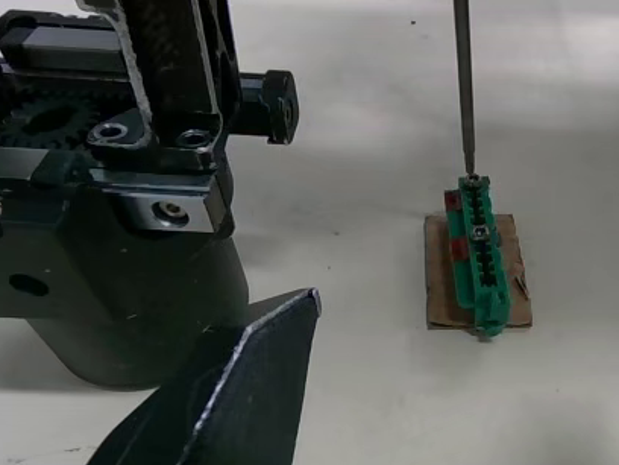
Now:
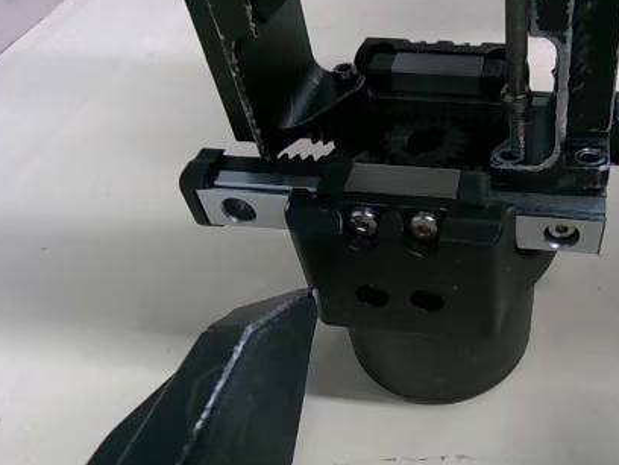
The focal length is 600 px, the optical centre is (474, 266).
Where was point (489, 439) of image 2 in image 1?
hidden
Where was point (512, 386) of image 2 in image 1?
hidden
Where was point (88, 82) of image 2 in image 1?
out of view
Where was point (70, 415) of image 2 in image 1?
out of view
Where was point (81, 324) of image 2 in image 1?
out of view
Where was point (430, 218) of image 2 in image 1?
out of view
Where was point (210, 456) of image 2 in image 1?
on the gripper
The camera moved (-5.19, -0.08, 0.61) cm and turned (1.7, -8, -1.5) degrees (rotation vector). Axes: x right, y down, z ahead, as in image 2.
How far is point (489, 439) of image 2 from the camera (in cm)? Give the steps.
Same point in image 1: hidden, so can't triangulate
Estimated depth ≈ 13.7 cm
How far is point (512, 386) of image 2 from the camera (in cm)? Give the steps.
Same point in image 1: hidden, so can't triangulate
Estimated depth ≈ 14.6 cm
